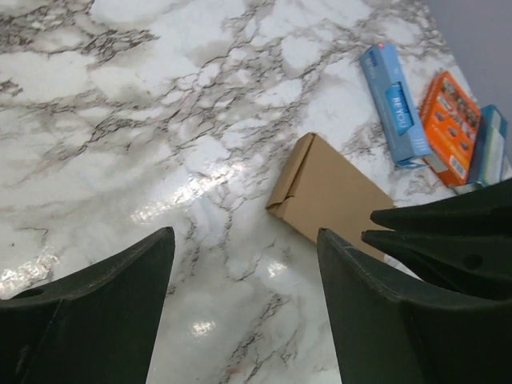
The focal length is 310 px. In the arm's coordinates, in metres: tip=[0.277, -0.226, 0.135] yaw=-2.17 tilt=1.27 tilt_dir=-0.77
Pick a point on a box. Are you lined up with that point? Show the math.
Box: at (321, 191)
Going straight down, the gripper lands at: (179, 264)
Offset right in the picture ≈ 0.113 m
Offset up in the picture ≈ 0.067 m
Picture right, in the arm's axes = (cos(yaw), sin(yaw)) = (cos(-2.17), sin(-2.17)) = (-0.564, -0.826)
Picture up, in the arm's axes = (-sin(yaw), cos(yaw)) = (0.826, -0.564)
Move = offset right * picture right + offset up * picture up = 0.113 * (-0.564, -0.826) + 0.067 * (0.826, -0.564) = (-0.008, -0.131) m
Target = tip + move = (0.277, -0.226) + (-0.008, -0.131) = (0.269, -0.357) m
Distance to move = sqrt((-0.008)^2 + (-0.131)^2) = 0.131 m
Lined up (within 0.02 m)? 0.131 >= 0.02, so no
